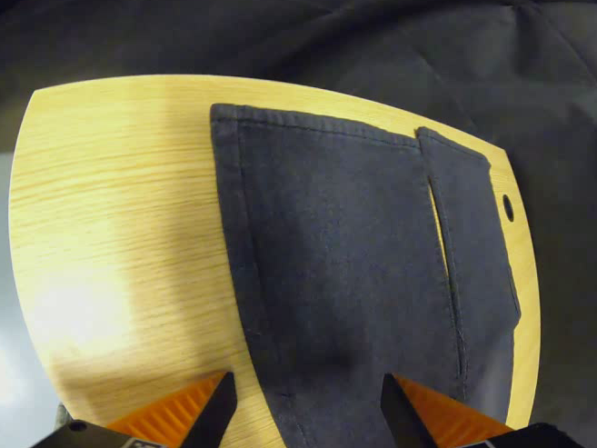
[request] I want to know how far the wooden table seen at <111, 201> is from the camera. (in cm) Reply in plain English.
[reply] The wooden table seen at <111, 201> sits about 13.0 cm away.
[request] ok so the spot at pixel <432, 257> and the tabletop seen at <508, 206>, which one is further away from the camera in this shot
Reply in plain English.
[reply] The tabletop seen at <508, 206> lies farther out.
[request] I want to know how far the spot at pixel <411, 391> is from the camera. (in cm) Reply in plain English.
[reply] That's 11.1 cm.
